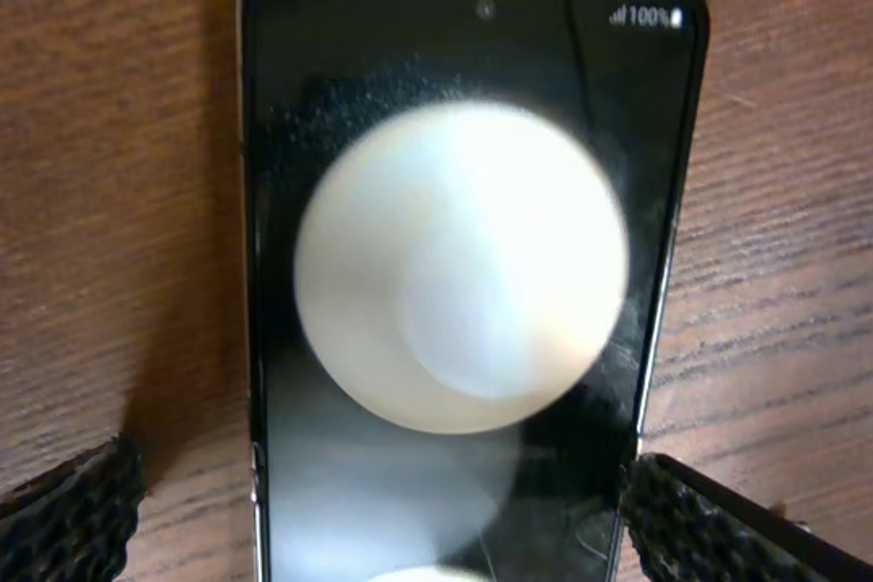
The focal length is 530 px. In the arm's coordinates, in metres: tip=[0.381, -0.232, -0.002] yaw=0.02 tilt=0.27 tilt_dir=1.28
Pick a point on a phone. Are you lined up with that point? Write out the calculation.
Phone: at (392, 503)
Spot straight below the gripper: (390, 475)
Gap right in the picture ≈ 0.001 m
Gap up in the picture ≈ -0.006 m
Picture right, in the arm's axes = (cos(yaw), sin(yaw)) = (cos(0.02), sin(0.02)) = (1.000, 0.020)
Picture up, in the arm's axes = (-sin(yaw), cos(yaw)) = (-0.020, 1.000)
Move = gap right × picture right + gap up × picture up = 0.001 × (1.000, 0.020) + (-0.006) × (-0.020, 1.000) = (0.001, -0.006) m
Target = tip + move = (0.381, -0.232) + (0.001, -0.006) = (0.382, -0.238) m
Length of the move = √(0.001² + (-0.006)²) = 0.006 m
Lined up (within 0.02 m)? 0.006 < 0.02, so yes
